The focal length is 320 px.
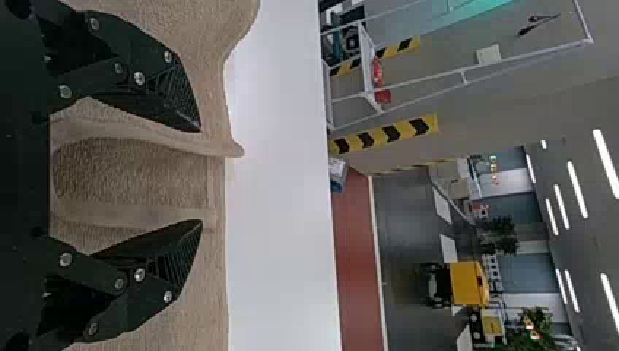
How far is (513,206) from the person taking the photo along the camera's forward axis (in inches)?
533.68

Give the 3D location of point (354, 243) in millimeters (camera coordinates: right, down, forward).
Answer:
(323, 563, 2577)

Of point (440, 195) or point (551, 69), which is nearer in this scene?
point (551, 69)

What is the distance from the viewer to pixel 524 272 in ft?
43.181

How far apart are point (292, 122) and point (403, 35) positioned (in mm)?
2183

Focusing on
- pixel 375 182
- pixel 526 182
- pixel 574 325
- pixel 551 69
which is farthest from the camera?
pixel 526 182

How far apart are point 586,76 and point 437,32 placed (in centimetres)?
90.5

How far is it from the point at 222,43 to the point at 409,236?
423.2cm

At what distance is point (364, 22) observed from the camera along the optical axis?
2.442m

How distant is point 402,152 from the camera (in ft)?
8.110

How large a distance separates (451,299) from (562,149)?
5.694 m

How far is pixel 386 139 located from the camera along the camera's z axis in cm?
221.8

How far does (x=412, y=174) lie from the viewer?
5.092 meters

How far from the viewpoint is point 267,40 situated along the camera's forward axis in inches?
16.87

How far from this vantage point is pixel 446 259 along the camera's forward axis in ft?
20.709

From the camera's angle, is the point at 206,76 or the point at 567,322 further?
the point at 567,322

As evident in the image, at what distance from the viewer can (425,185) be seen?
5.892 meters

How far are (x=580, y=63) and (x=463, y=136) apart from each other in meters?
0.729

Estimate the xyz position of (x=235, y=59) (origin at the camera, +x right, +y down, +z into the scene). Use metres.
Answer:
(-0.090, -0.131, 0.361)

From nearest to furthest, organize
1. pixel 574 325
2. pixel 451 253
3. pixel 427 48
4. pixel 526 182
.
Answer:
pixel 427 48 < pixel 451 253 < pixel 574 325 < pixel 526 182

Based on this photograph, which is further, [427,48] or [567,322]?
[567,322]

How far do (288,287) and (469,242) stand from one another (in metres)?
12.205

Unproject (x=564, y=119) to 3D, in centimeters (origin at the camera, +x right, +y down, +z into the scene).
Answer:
(160.6, -35.3, 201.8)
